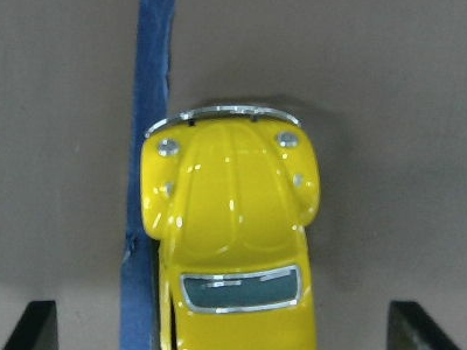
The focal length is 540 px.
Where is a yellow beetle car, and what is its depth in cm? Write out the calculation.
Location: (229, 175)
Opposite edges: (159, 251), (307, 251)
Size in pixels = 307 - 159 = 148 px
Physical size ≈ 3.7 cm
Depth = focal length × physical size / size in pixels = 540 × 3.7 / 148 = 13.5 cm
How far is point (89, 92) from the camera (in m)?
0.156
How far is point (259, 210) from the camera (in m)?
0.134
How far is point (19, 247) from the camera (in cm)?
16.4
